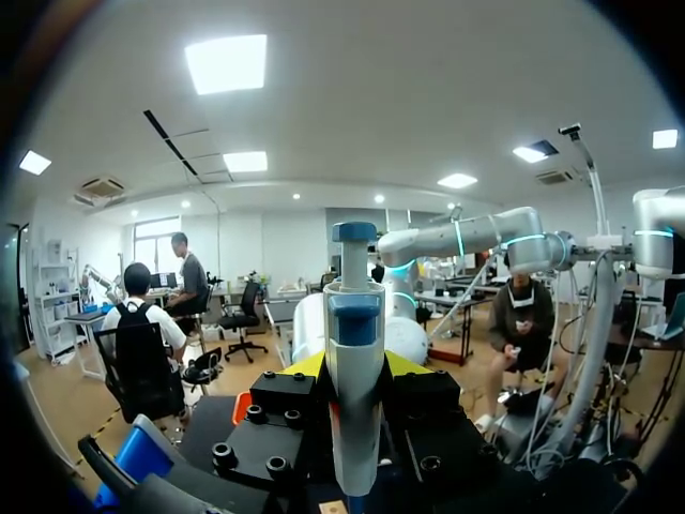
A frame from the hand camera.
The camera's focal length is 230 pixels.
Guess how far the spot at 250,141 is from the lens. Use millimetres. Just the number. 2184
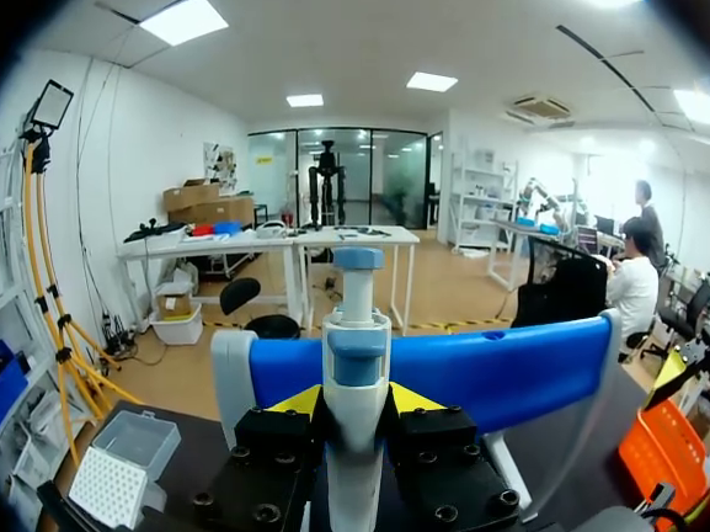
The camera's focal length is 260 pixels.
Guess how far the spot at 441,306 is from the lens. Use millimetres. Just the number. 2361
